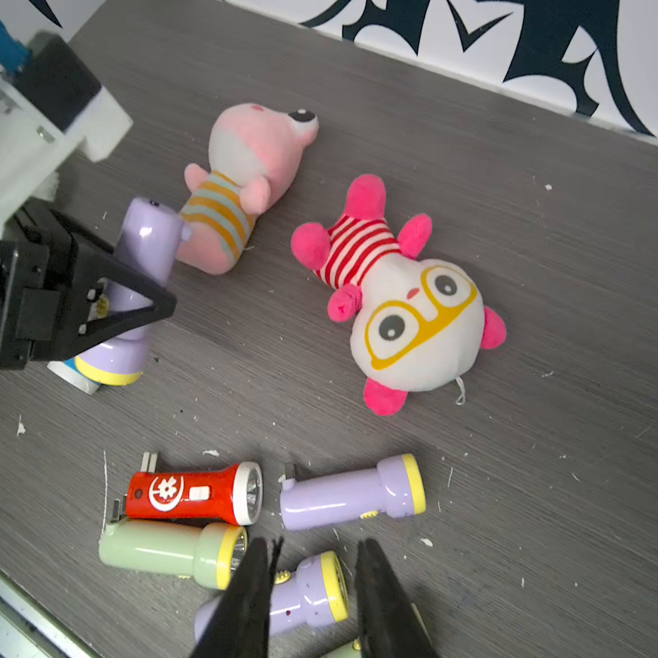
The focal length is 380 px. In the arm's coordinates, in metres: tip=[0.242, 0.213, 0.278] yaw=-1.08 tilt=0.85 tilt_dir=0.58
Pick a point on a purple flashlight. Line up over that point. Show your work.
Purple flashlight: pixel (339, 497)
Where the gripper would land: (352, 519)
Gap right in the image ≈ -0.010 m
Gap up in the image ≈ 0.015 m
Image right, in the arm's axes = (cos(yaw), sin(yaw)) = (cos(-1.08), sin(-1.08)) = (0.471, -0.882)
Image up, in the arm's axes = (-sin(yaw), cos(yaw)) = (0.882, 0.471)
Move = gap right * image right + gap up * image up = -0.010 * (0.471, -0.882) + 0.015 * (0.882, 0.471) = (0.009, 0.016) m
Goal = tip + move = (0.242, 0.213) + (0.009, 0.016) = (0.251, 0.229) m
Length of the move = sqrt(0.009^2 + 0.016^2) = 0.018 m
Lined up before the move (within 0.02 m)? 0.018 < 0.02, so yes
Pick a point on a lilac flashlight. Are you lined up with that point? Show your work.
Lilac flashlight: pixel (156, 230)
Where the gripper would land: (352, 519)
Gap right in the image ≈ -0.119 m
Gap up in the image ≈ 0.164 m
Image right, in the arm's axes = (cos(yaw), sin(yaw)) = (cos(-1.08), sin(-1.08)) = (0.471, -0.882)
Image up, in the arm's axes = (-sin(yaw), cos(yaw)) = (0.882, 0.471)
Move = gap right * image right + gap up * image up = -0.119 * (0.471, -0.882) + 0.164 * (0.882, 0.471) = (0.089, 0.182) m
Goal = tip + move = (0.242, 0.213) + (0.089, 0.182) = (0.331, 0.395) m
Length of the move = sqrt(0.089^2 + 0.182^2) = 0.203 m
Lined up (within 0.02 m)? 0.203 >= 0.02, so no
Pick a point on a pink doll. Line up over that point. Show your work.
Pink doll: pixel (426, 324)
Where the gripper would land: (352, 519)
Gap right in the image ≈ 0.064 m
Gap up in the image ≈ 0.137 m
Image right, in the arm's axes = (cos(yaw), sin(yaw)) = (cos(-1.08), sin(-1.08)) = (0.471, -0.882)
Image up, in the arm's axes = (-sin(yaw), cos(yaw)) = (0.882, 0.471)
Move = gap right * image right + gap up * image up = 0.064 * (0.471, -0.882) + 0.137 * (0.882, 0.471) = (0.151, 0.008) m
Goal = tip + move = (0.242, 0.213) + (0.151, 0.008) = (0.393, 0.221) m
Length of the move = sqrt(0.151^2 + 0.008^2) = 0.151 m
Lined up before the move (within 0.02 m)? 0.151 >= 0.02, so no
